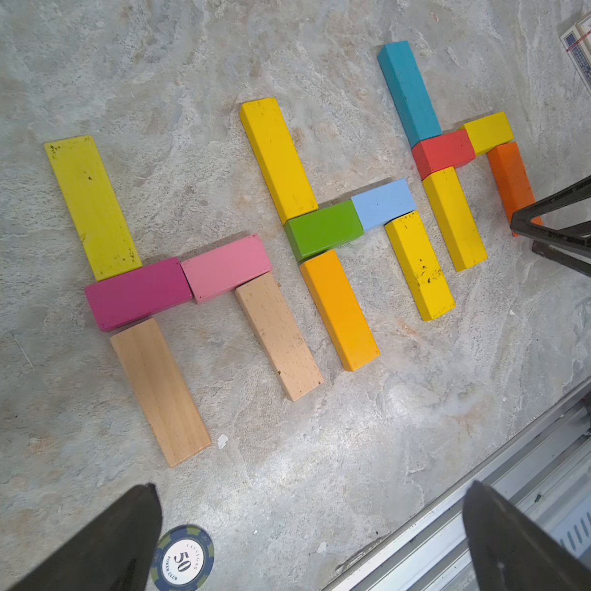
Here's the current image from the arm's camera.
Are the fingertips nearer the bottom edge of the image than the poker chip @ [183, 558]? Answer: no
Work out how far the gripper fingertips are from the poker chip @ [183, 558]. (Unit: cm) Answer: 18.3 cm
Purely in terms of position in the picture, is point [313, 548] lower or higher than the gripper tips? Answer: lower
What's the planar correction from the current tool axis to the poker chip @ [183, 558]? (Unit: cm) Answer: left: 8.6 cm / down: 14.9 cm
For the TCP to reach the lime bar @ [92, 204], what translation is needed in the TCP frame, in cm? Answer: left: 14.7 cm / up: 4.7 cm / forward: 16.4 cm
